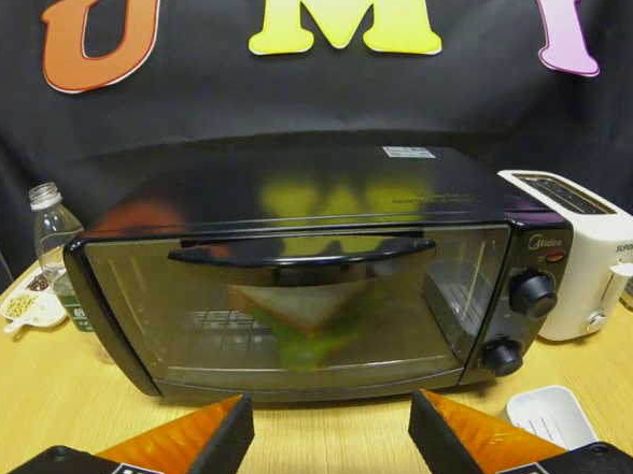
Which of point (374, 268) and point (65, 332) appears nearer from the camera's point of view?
point (374, 268)

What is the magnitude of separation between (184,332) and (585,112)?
82.3 centimetres

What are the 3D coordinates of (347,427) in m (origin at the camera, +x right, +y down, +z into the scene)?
(0.024, 0.178, 0.242)

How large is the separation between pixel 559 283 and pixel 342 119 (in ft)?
1.524

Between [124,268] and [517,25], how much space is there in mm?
757

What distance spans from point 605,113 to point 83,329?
100.3cm

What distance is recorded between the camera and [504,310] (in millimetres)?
202

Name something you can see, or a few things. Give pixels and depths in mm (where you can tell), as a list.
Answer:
- sandwich (297, 306)
- toaster (581, 247): 240 mm
- white tray (549, 413): 199 mm
- bench (341, 472): 202 mm
- bottle (53, 238): 244 mm

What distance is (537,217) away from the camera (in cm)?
17.8

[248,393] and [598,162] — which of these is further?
[598,162]

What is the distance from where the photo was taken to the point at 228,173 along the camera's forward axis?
0.915 feet

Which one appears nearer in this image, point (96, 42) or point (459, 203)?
point (459, 203)

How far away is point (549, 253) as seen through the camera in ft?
0.593

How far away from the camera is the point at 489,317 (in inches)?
8.14

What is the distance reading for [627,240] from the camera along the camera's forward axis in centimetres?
22.4

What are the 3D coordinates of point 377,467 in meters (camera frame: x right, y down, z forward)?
(0.044, 0.199, 0.204)

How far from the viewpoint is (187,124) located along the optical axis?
1.784ft

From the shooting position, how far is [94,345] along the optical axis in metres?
0.293
